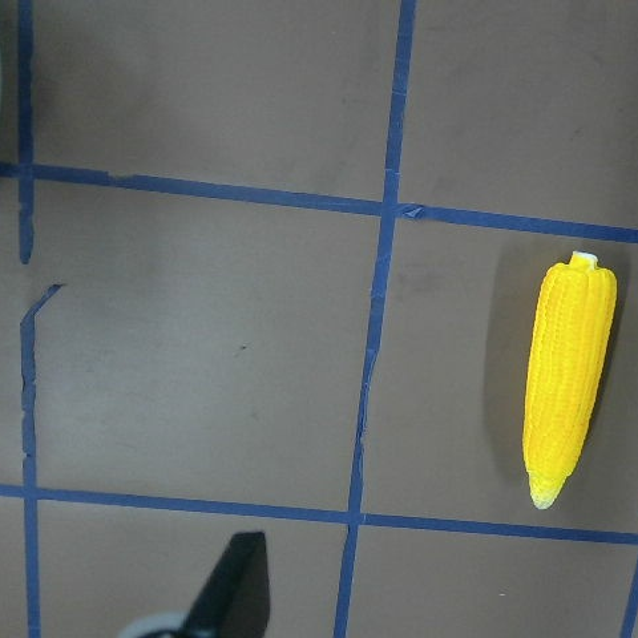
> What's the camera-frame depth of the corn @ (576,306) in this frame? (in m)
0.406 metres
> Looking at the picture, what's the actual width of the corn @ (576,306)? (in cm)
4.7 centimetres
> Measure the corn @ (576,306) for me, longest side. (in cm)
18.9 centimetres
